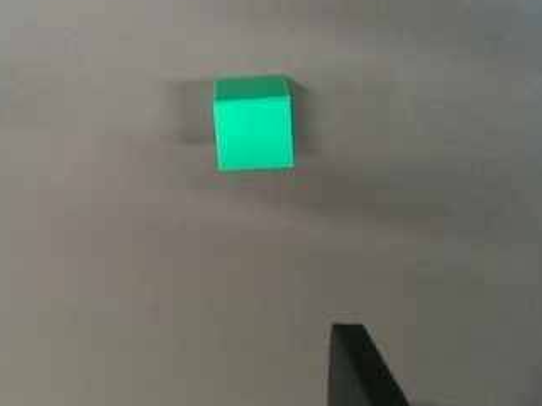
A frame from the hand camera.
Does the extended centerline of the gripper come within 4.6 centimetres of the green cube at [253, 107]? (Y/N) N.
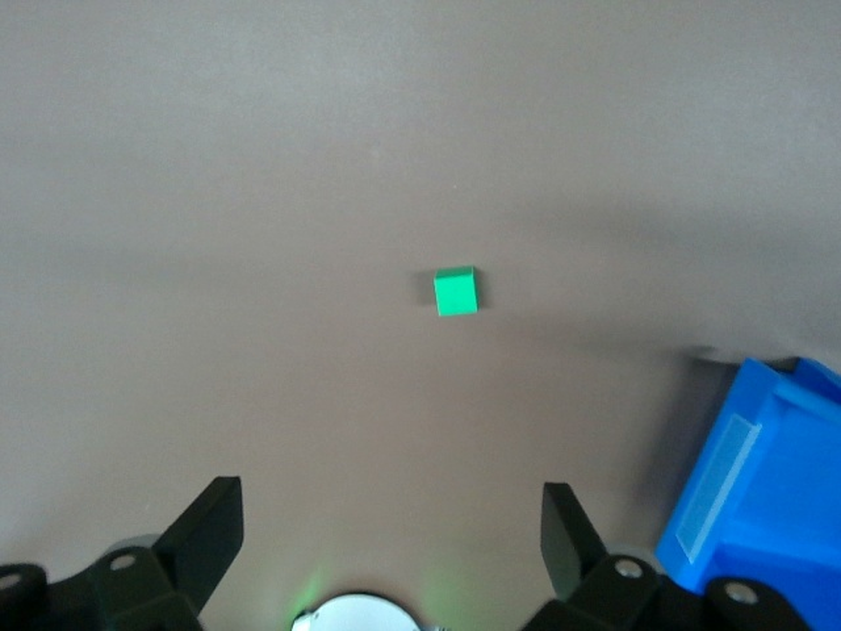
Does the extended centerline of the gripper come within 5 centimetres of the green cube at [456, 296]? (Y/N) N.
